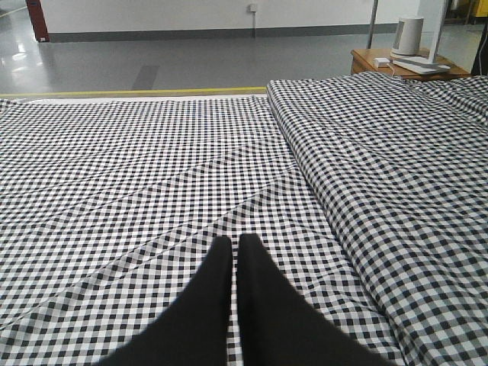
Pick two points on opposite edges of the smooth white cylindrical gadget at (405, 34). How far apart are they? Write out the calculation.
Actual size ≈ 10.8 cm
Edges: (397, 33), (420, 38)
Size in pixels = sqrt((420 - 397)^2 + (38 - 33)^2) = 24 px
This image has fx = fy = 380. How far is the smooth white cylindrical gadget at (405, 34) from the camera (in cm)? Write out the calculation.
Distance = focal length * actual size / size in pixels = 380 * 10.8 / 24 = 171.0 cm
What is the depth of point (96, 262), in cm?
71.5
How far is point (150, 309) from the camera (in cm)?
62.1
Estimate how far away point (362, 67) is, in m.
1.903
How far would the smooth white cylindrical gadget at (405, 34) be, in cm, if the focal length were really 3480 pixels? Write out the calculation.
Distance = focal length * actual size / size in pixels = 3480 * 10.8 / 24 = 1566.0 cm
